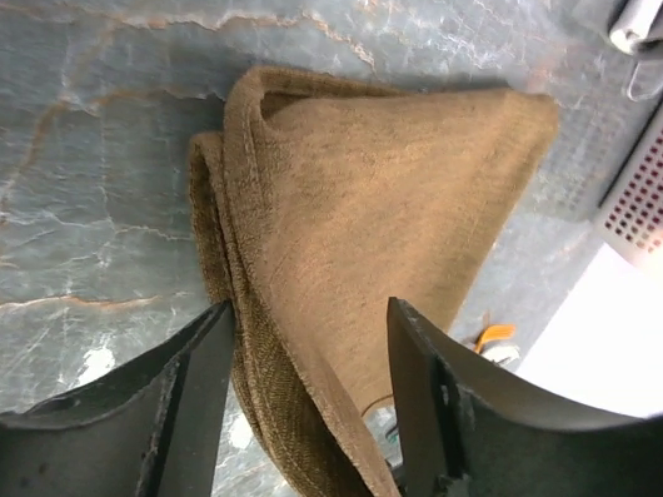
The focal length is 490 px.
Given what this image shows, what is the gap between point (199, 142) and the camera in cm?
13.9

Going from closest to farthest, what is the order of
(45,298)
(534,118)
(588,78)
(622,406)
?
(45,298) → (534,118) → (588,78) → (622,406)

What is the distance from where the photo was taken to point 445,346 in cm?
10.8

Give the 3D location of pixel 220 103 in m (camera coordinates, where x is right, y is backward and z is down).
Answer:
(-0.035, -0.153, -0.045)

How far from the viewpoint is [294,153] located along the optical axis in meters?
0.148

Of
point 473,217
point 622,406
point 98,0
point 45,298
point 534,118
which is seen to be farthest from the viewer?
point 622,406

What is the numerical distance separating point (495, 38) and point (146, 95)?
18.2 centimetres

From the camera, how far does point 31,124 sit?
0.385 ft

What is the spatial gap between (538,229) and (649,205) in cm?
17.0

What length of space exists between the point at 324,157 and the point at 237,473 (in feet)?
0.718

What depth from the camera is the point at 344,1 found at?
0.545ft

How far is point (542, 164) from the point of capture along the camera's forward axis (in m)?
0.383

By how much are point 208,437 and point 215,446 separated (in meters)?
0.011

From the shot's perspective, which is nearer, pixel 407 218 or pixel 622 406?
pixel 407 218

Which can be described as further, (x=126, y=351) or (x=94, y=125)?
(x=126, y=351)

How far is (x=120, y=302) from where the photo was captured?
16.5 cm

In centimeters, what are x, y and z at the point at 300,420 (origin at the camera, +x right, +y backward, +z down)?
(-1.1, -16.8, 5.9)

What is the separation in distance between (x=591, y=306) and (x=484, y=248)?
569 millimetres

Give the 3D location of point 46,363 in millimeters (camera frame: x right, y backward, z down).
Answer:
(-94, -157, 38)

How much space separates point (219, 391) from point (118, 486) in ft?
0.213

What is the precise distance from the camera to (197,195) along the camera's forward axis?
151 millimetres

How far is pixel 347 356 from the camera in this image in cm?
28.1

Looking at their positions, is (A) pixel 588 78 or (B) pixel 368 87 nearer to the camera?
(B) pixel 368 87
